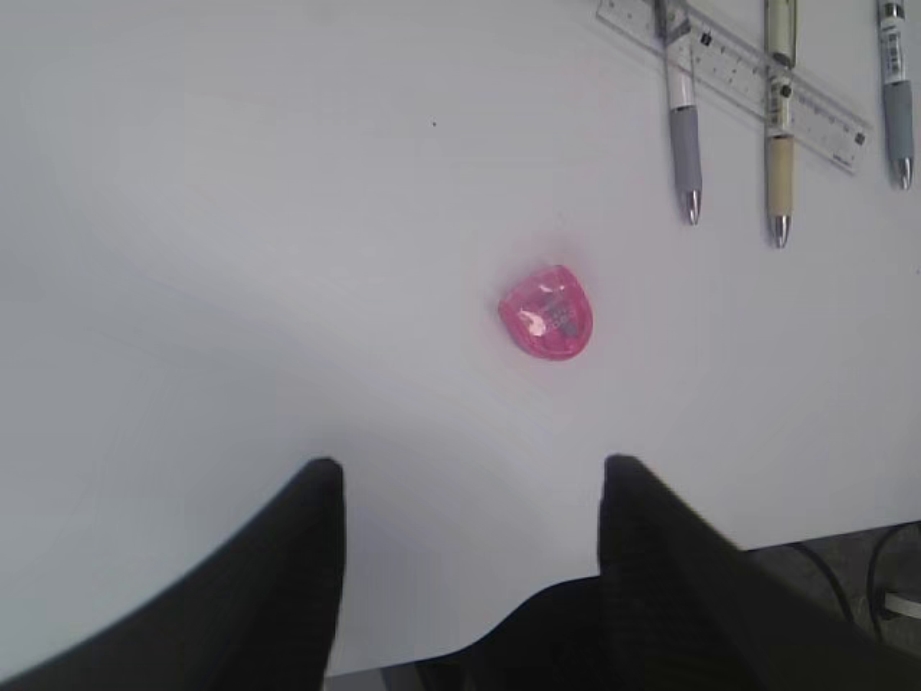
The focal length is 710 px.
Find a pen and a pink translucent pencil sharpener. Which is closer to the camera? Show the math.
Pen: pixel (897, 87), depth: about 37.2 cm
Pink translucent pencil sharpener: pixel (544, 313), depth: about 31.7 cm
Compare the depths: 31.7 < 37.2
Closer to the camera: pink translucent pencil sharpener
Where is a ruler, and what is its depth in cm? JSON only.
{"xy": [727, 61], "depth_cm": 34.8}
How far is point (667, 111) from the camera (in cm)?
34.4
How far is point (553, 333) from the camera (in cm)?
31.7
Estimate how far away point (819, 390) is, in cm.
37.7
